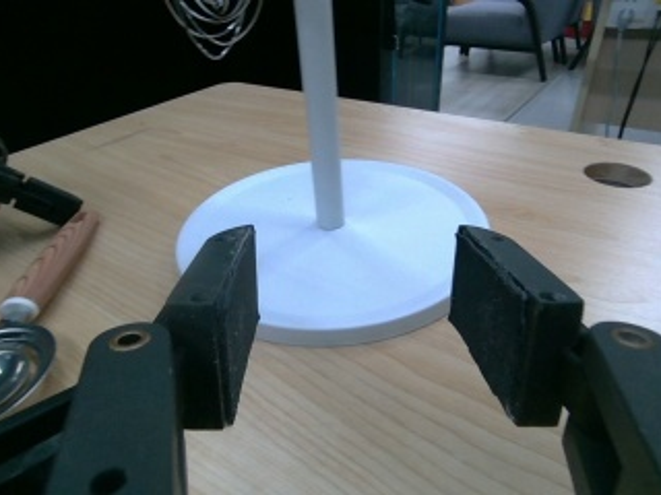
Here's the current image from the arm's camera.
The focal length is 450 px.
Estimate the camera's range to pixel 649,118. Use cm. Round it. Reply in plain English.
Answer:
Measured from the camera, pixel 649,118 is 130 centimeters away.
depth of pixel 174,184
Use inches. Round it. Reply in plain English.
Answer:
Looking through the camera, pixel 174,184 is about 16 inches away.
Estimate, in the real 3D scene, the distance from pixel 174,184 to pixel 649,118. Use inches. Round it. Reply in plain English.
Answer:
Pixel 649,118 lies at a distance from pixel 174,184 of about 56 inches.
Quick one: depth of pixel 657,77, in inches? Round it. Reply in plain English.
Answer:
The range from the camera to pixel 657,77 is 49 inches.
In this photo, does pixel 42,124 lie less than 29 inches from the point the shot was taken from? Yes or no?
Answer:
no
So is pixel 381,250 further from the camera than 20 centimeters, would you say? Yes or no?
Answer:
yes
